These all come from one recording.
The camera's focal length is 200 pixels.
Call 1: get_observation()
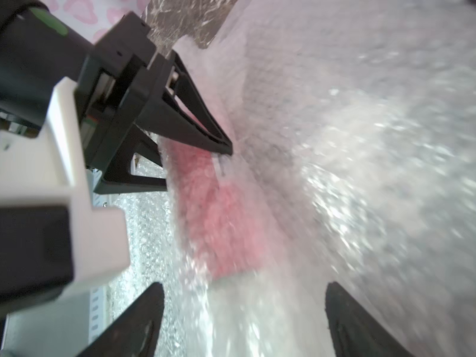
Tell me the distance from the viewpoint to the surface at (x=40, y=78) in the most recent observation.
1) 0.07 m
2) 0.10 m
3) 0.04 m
2)
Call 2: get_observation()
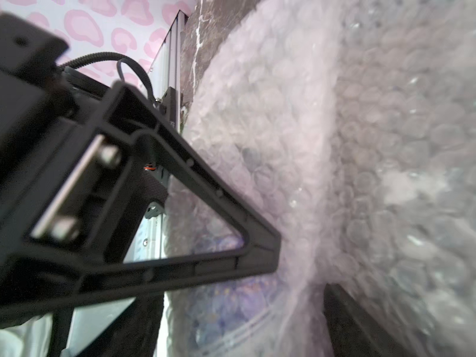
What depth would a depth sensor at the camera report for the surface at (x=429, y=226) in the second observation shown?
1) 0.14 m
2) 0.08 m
2)
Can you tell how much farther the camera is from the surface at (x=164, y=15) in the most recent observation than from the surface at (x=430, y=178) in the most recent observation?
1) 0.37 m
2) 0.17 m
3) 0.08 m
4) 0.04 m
1)
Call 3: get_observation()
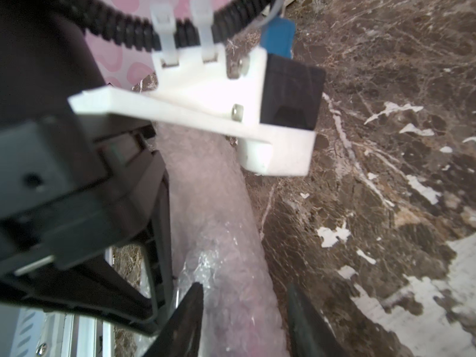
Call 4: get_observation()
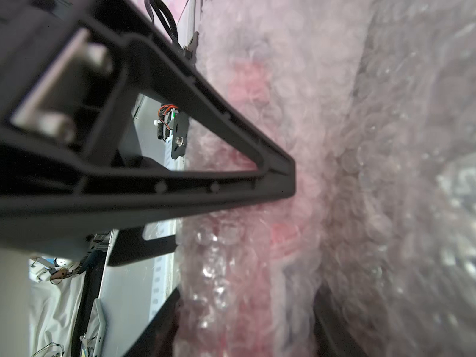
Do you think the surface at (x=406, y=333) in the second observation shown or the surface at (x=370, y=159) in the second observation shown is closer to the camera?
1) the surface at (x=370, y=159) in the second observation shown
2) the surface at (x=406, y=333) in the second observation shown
2)
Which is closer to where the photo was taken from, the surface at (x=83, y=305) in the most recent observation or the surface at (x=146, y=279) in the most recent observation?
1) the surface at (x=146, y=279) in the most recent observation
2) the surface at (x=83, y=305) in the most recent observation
1)
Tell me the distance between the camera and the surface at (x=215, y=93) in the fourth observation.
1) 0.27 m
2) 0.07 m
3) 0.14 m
2)
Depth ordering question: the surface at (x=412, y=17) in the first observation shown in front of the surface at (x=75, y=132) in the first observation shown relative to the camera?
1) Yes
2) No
2)
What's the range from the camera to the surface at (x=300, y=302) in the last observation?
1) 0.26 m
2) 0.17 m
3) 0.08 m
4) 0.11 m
3)
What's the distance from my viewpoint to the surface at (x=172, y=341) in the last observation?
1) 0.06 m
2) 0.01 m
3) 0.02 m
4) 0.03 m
1)
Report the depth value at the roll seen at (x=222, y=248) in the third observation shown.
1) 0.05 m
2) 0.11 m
2)
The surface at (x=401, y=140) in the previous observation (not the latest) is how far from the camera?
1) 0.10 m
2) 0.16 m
2)
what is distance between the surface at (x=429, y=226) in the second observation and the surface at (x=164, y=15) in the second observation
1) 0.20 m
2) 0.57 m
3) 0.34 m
2)
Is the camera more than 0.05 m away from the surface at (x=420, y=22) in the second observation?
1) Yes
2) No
1)
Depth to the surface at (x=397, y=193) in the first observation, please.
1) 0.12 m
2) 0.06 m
1)
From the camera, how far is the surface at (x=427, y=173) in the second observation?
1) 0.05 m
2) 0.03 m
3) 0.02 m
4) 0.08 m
4)
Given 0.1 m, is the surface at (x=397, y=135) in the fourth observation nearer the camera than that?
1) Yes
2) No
1)
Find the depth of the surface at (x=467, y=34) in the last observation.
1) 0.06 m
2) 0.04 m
1)
